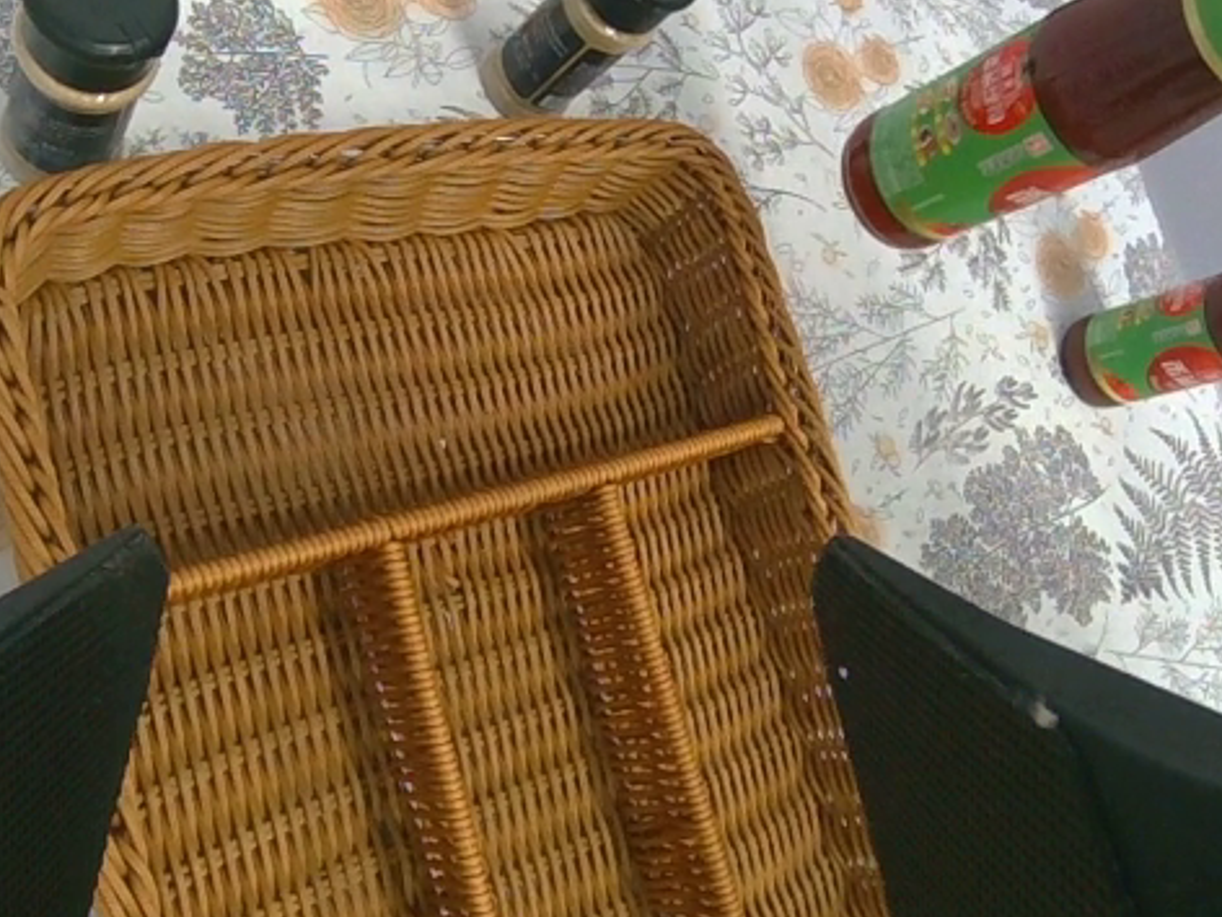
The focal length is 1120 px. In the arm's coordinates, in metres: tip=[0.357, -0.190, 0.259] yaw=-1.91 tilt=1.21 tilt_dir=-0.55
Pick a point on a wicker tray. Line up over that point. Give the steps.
Wicker tray: at (392, 358)
Going straight down, the gripper lands at: (143, 655)
Error right in the picture ≈ 0.080 m
Error up in the picture ≈ 0.111 m
Picture right, in the arm's axes = (cos(yaw), sin(yaw)) = (cos(-1.91), sin(-1.91)) = (-0.333, -0.943)
Picture up, in the arm's axes = (-sin(yaw), cos(yaw)) = (0.943, -0.333)
Move = error right × picture right + error up × picture up = 0.080 × (-0.333, -0.943) + 0.111 × (0.943, -0.333) = (0.078, -0.112) m
Target = tip + move = (0.357, -0.190) + (0.078, -0.112) = (0.435, -0.302) m
Distance to move = √(0.078² + (-0.112)²) = 0.136 m
Already lined up (within 0.02 m)? 0.136 ≥ 0.02, so no
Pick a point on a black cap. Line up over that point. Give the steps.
Black cap: at (102, 3)
Going straight down, the gripper lands at: (143, 655)
Error right in the picture ≈ -0.045 m
Error up in the picture ≈ 0.162 m
Picture right, in the arm's axes = (cos(yaw), sin(yaw)) = (cos(-1.91), sin(-1.91)) = (-0.333, -0.943)
Picture up, in the arm's axes = (-sin(yaw), cos(yaw)) = (0.943, -0.333)
Move = error right × picture right + error up × picture up = -0.045 × (-0.333, -0.943) + 0.162 × (0.943, -0.333) = (0.168, -0.012) m
Target = tip + move = (0.357, -0.190) + (0.168, -0.012) = (0.525, -0.202) m
Distance to move = √(0.168² + (-0.012)²) = 0.168 m
Already lined up (within 0.02 m)? 0.168 ≥ 0.02, so no
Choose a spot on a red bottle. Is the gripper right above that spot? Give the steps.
Red bottle: at (1184, 37)
Going straight down, the gripper lands at: (143, 655)
Error right in the picture ≈ 0.221 m
Error up in the picture ≈ 0.159 m
Picture right, in the arm's axes = (cos(yaw), sin(yaw)) = (cos(-1.91), sin(-1.91)) = (-0.333, -0.943)
Picture up, in the arm's axes = (-sin(yaw), cos(yaw)) = (0.943, -0.333)
Move = error right × picture right + error up × picture up = 0.221 × (-0.333, -0.943) + 0.159 × (0.943, -0.333) = (0.076, -0.261) m
Target = tip + move = (0.357, -0.190) + (0.076, -0.261) = (0.433, -0.451) m
Distance to move = √(0.076² + (-0.261)²) = 0.272 m
Lined up (within 0.02 m)? 0.272 ≥ 0.02, so no
